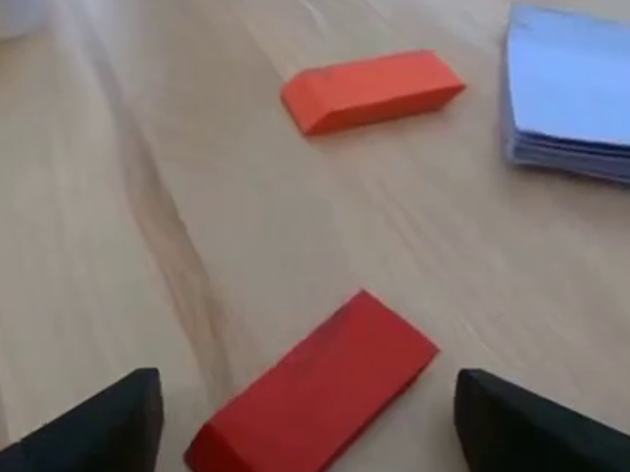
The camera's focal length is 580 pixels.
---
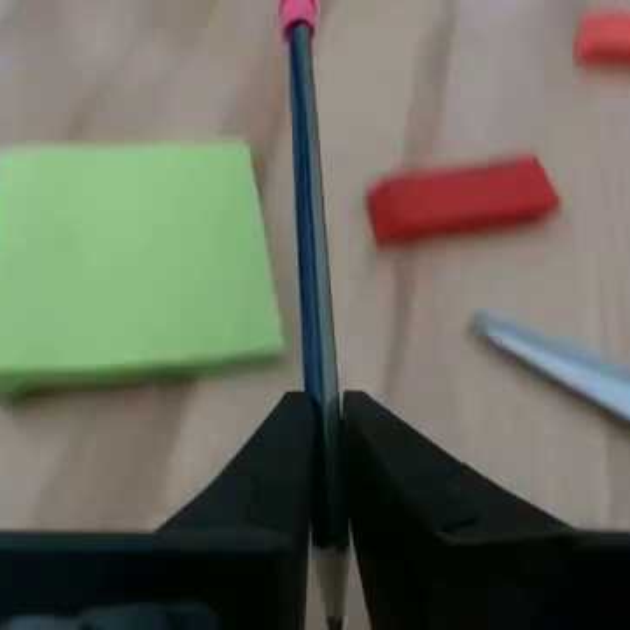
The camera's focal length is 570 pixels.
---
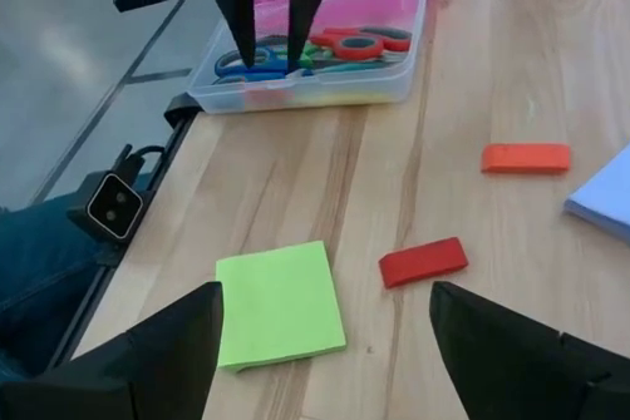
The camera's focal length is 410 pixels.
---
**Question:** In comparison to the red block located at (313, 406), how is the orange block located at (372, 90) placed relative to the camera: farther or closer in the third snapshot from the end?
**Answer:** farther

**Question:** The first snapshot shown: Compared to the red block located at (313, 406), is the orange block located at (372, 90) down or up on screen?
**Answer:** up

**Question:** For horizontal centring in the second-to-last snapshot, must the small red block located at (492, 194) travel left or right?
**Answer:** left

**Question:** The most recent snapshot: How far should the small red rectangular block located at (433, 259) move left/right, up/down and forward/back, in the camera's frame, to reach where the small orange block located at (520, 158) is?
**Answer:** right 6.3cm; up 6.3cm; forward 1.8cm

